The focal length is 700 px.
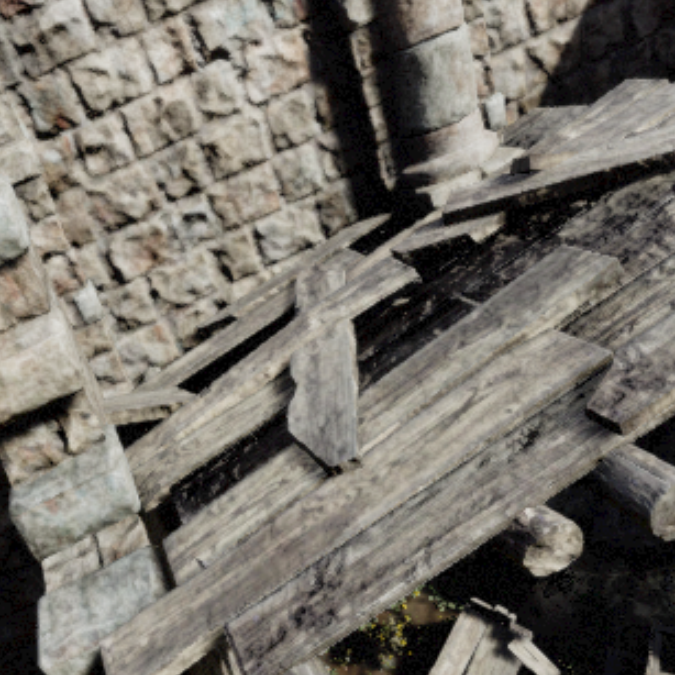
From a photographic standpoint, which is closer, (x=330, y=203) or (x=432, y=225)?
(x=432, y=225)

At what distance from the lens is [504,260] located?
213 inches

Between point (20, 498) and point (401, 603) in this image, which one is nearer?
point (20, 498)

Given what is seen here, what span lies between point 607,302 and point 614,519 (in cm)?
454

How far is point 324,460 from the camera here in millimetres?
4096

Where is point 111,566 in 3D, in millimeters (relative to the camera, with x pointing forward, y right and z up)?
(4318, -1483, -1501)

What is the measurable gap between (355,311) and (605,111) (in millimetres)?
3035

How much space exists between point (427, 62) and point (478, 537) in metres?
4.60

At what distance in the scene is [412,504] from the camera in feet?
12.0

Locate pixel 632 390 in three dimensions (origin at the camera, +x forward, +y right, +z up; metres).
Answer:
(3.63, 1.37, -0.27)

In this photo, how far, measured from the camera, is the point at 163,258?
6.65 metres

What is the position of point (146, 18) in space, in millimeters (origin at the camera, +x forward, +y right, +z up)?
(6055, -1663, 2697)

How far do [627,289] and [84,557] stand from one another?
12.5 feet

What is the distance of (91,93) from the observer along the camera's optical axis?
602 cm

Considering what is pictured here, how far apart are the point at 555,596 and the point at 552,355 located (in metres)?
4.91

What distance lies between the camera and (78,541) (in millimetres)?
4637

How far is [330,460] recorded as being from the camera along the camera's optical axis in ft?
13.3

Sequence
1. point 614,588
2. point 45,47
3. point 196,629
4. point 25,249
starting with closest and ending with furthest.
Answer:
point 196,629
point 25,249
point 45,47
point 614,588

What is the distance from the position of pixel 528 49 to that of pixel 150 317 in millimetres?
4549

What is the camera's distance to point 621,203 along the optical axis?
5.34 m

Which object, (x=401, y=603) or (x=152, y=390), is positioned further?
(x=401, y=603)

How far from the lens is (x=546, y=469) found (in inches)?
138

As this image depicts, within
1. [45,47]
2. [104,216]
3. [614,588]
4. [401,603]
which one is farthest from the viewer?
[401,603]
